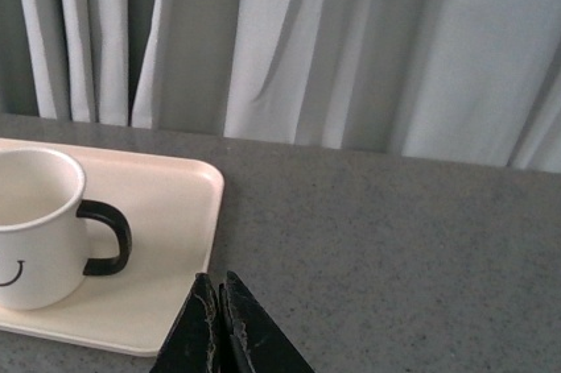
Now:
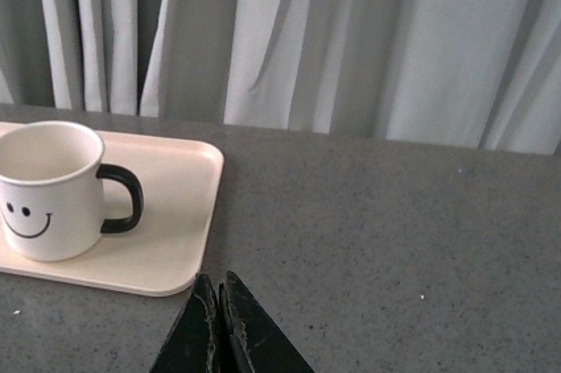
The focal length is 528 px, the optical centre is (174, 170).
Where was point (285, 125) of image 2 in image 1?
[292, 139]
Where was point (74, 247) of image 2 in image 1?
[52, 293]
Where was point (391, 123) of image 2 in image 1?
[409, 137]
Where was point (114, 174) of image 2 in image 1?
[96, 213]
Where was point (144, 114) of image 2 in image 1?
[136, 124]
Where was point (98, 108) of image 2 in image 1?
[86, 118]
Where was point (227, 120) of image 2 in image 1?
[228, 133]
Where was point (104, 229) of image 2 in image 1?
[88, 271]
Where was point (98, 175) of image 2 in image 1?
[78, 214]
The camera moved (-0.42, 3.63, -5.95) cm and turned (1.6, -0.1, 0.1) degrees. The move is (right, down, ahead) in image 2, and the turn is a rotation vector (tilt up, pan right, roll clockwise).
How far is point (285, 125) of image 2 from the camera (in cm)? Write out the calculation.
Same point in image 1: (292, 139)
Lens distortion: small
Corrected for the turn = (292, 139) rotated by (-1.6, 0.1, -0.1) degrees = (293, 154)
Shift in y = 154 - 125 = 29 px
Pixels from centre = 154 - 170 = -16 px
Depth = (focal length · move down - pixels from centre · move ahead) / shift = (528 · 3.63 - (-16) · (-5.95)) / 29 = (1916.64 - 95.2) / 29 = 1821.44 / 29 = 62.8 cm
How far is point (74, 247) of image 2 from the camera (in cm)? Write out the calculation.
Same point in image 1: (52, 293)
Lens distortion: small
Corrected for the turn = (52, 293) rotated by (-1.6, 0.1, -0.1) degrees = (52, 309)
Shift in y = 309 - 247 = 62 px
Pixels from centre = 309 - 170 = 139 px
Depth = (focal length · move down - pixels from centre · move ahead) / shift = (528 · 3.63 - 139 · (-5.95)) / 62 = (1916.64 - (-827.05)) / 62 = 2743.69 / 62 = 44.3 cm
